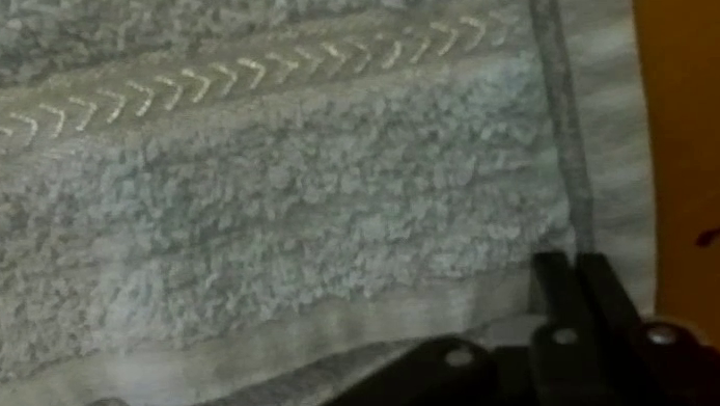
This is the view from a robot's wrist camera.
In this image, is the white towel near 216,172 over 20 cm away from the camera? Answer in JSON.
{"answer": false}

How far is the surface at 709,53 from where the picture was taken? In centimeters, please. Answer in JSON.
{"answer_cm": 15.3}

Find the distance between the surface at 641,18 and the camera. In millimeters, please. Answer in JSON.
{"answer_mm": 152}

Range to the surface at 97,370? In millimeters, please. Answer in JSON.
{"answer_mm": 185}

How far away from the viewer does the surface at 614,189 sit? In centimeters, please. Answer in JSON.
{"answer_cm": 16.3}

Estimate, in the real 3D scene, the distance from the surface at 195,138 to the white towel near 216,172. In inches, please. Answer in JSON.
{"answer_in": 0.3}

